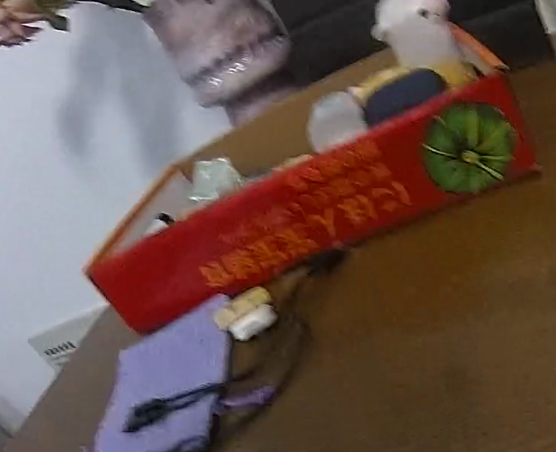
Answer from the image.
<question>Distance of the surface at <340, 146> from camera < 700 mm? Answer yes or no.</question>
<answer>yes</answer>
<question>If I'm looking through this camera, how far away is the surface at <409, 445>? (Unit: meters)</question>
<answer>0.194</answer>
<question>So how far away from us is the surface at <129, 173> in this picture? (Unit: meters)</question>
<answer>0.878</answer>
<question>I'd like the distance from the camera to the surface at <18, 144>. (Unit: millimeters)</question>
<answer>916</answer>
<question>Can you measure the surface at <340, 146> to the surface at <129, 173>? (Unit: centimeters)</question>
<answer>62.4</answer>
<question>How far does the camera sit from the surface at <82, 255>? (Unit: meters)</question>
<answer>1.018</answer>
